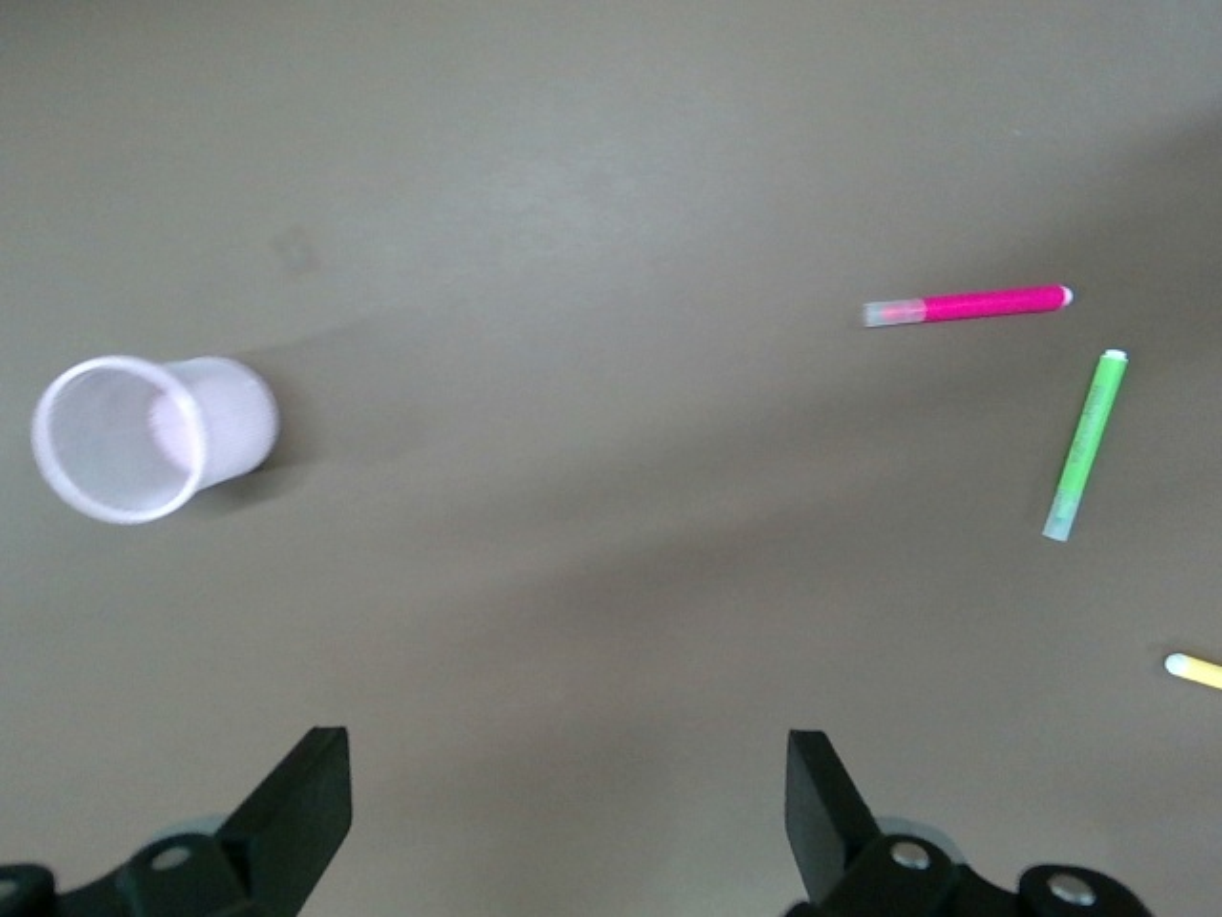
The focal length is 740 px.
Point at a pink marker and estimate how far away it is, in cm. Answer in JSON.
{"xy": [951, 306], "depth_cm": 46.8}
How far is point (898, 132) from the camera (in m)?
0.451
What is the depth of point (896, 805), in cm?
54.6
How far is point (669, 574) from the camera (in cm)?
51.1
